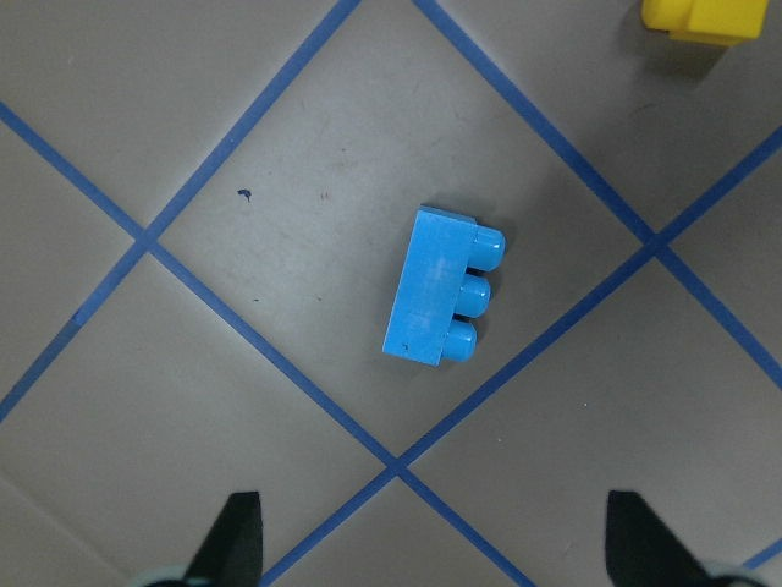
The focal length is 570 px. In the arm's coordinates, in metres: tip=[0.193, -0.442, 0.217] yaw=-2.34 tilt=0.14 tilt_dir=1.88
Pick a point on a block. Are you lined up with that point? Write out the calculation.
Block: pixel (441, 292)
Going straight down, the gripper lands at: (436, 313)
Error right in the image ≈ 0.004 m
Error up in the image ≈ 0.013 m
Image right, in the arm's axes = (cos(yaw), sin(yaw)) = (cos(-2.34), sin(-2.34)) = (-0.696, -0.718)
Image up, in the arm's axes = (-sin(yaw), cos(yaw)) = (0.718, -0.696)
Move = error right × image right + error up × image up = 0.004 × (-0.696, -0.718) + 0.013 × (0.718, -0.696) = (0.007, -0.012) m
Goal = tip + move = (0.193, -0.442) + (0.007, -0.012) = (0.200, -0.454) m
Distance to move = √(0.007² + (-0.012)²) = 0.014 m
Lined up (within 0.02 m)? 0.014 < 0.02, so yes
